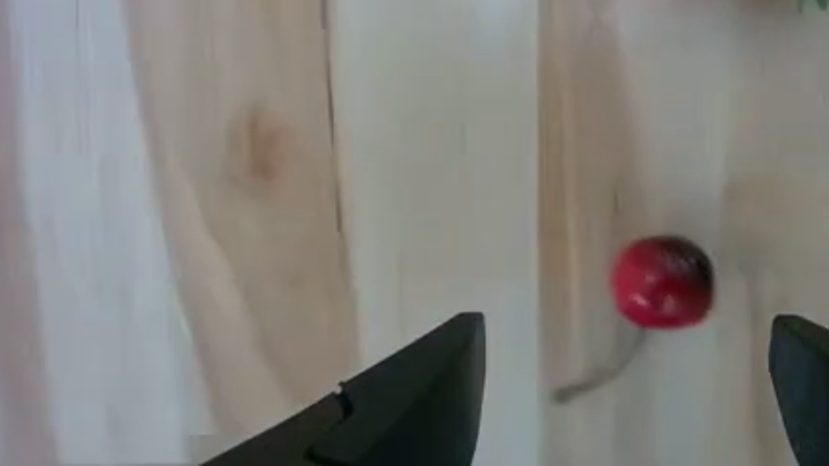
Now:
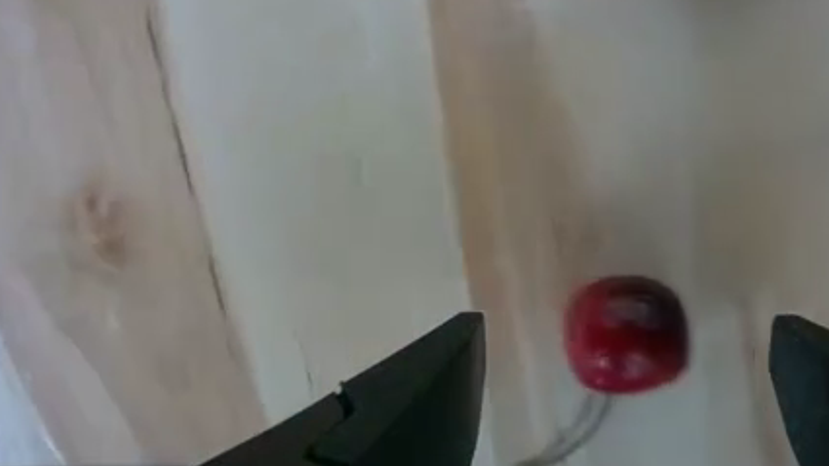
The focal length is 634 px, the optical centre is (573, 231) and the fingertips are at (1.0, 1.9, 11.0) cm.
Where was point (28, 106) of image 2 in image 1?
[217, 42]
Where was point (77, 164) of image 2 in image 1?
[246, 91]
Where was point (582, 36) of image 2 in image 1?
[654, 46]
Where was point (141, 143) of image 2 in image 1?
[299, 85]
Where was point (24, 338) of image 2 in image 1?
[181, 237]
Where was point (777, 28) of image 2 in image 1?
[805, 59]
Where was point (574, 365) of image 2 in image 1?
[618, 302]
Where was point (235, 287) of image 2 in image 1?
[353, 216]
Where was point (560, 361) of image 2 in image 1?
[604, 303]
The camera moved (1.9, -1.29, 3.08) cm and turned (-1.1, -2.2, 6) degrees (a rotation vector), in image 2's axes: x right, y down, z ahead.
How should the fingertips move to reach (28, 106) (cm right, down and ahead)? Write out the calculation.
Match in image 1: (217, 42)
Lens distortion: small
Corrected for the turn = (217, 42) rotated by (1.1, 2.2, -6) degrees = (229, 69)
Shift in x = 229 - 28 = 201 px
Pixels from centre = 229 - 573 = -344 px
Depth = (focal length × move right - pixels from centre × move ahead) / shift = (634 × 1.9 - (-344) × 3.08) / 201 = (1204.6 - (-1059.52)) / 201 = 2264.12 / 201 = 11.3 cm
Right of the camera ≈ -9.9 cm
Down from the camera ≈ -2.3 cm
From the fingertips = (right, down, depth) - fingertips = (-9.9, -2.3, 11.3) - (1.0, 1.9, 11.0) = (-10.9, -4.2, 0.3) cm
Is that point where the fingertips would close? no
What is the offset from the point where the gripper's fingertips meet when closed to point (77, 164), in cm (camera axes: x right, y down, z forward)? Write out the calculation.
Match in image 1: (246, 91)
Lens distortion: small
Corrected for the turn = (246, 91) rotated by (1.1, 2.2, -6) degrees = (262, 114)
Shift in x = 262 - 77 = 185 px
Pixels from centre = 262 - 573 = -311 px
Depth = (focal length × move right - pixels from centre × move ahead) / shift = (634 × 1.9 - (-311) × 3.08) / 185 = (1204.6 - (-957.88)) / 185 = 2162.48 / 185 = 11.7 cm
Right of the camera ≈ -9.3 cm
Down from the camera ≈ -1.3 cm
From the fingertips = (right, down, depth) - fingertips = (-9.3, -1.3, 11.7) - (1.0, 1.9, 11.0) = (-10.3, -3.2, 0.7) cm
Is that point where the fingertips would close? no
